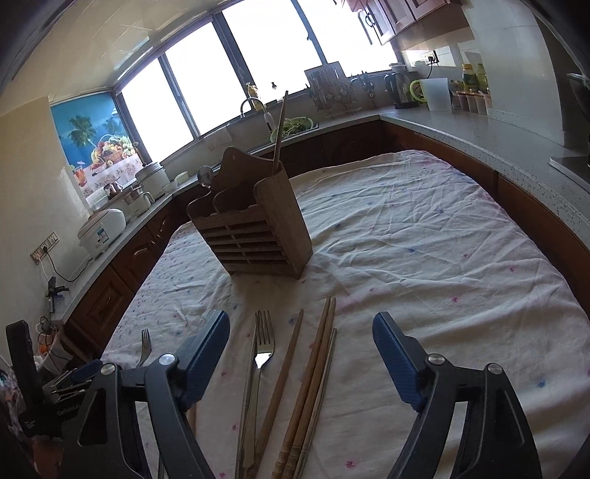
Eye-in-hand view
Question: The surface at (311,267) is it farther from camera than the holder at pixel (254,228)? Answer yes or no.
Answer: Yes.

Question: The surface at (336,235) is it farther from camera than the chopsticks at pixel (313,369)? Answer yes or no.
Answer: Yes.

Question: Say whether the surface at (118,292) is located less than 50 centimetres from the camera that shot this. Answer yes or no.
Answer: No.

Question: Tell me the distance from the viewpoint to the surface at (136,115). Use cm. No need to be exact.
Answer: 160 centimetres.

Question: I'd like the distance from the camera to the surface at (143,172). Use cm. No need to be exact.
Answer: 147 centimetres, roughly.

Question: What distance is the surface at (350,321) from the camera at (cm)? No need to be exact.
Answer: Looks like 22 centimetres.

